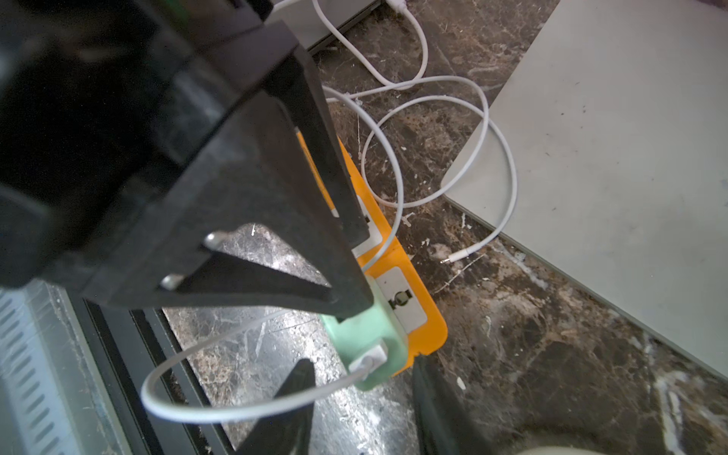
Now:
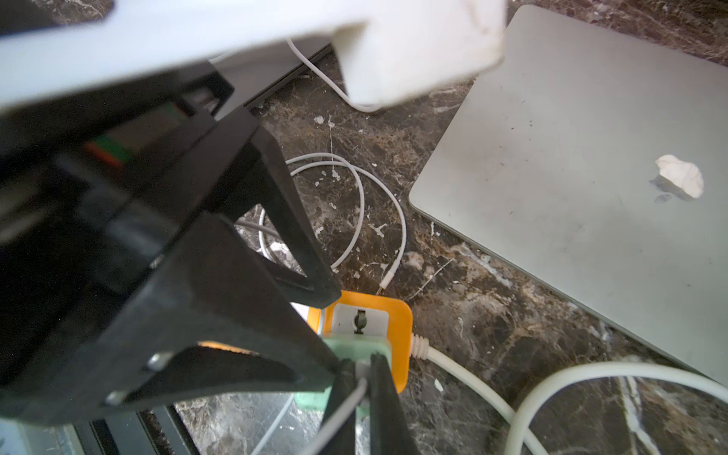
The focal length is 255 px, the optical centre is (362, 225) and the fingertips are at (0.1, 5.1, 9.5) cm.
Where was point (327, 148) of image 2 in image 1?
[353, 128]
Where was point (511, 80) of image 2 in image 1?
[564, 57]
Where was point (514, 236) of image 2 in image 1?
[555, 234]
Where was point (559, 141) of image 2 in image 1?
[616, 131]
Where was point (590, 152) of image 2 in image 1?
[652, 145]
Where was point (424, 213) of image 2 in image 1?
[455, 203]
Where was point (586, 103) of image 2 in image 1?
[652, 87]
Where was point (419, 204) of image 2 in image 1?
[451, 193]
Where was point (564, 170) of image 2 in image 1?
[618, 164]
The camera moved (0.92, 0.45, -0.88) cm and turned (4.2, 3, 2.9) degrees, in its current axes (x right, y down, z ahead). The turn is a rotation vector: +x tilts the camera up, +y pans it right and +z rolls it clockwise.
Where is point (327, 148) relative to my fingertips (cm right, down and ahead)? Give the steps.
Same point in image 1: (353, 128)
Lens distortion: small
Without the rotation = (353, 128) rotated by (-4.2, -3, -2.9) degrees = (336, 149)
Disparity in x = 336 - 327 = 9 px, too small to triangulate
Depth: about 22.4 cm
Right of the camera: about -3.1 cm
Down from the camera: about -6.3 cm
From the fingertips = (right, down, depth) - fingertips = (-3.1, -6.3, 22.4) - (0.1, 5.1, 9.5) = (-3.2, -11.4, 12.9) cm
Would the fingertips close on that exact spot? no
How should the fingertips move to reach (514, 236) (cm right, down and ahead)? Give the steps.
Same point in image 1: (555, 234)
Lens distortion: small
Without the rotation = (555, 234) rotated by (-4.2, -3, -2.9) degrees = (536, 243)
Disparity in x = 536 - 514 = 22 px
Pixels from centre = 536 - 362 = 174 px
Depth = (focal length * move right - pixels from centre * move ahead) / disparity = (255 * 0.92 - 174 * (-0.88)) / 22 = (234.6 - (-153.12)) / 22 = 387.72 / 22 = 17.6 cm
Right of the camera = (x - centre x) * depth / focal length = (514 - 362) * 17.6 / 255 = 10.5 cm
Down from the camera = (y - centre y) * depth / focal length = (236 - 225) * 17.6 / 255 = 0.8 cm
From the fingertips = (right, down, depth) - fingertips = (10.5, 0.8, 17.6) - (0.1, 5.1, 9.5) = (10.4, -4.3, 8.1) cm
Would the fingertips close on that exact spot? no
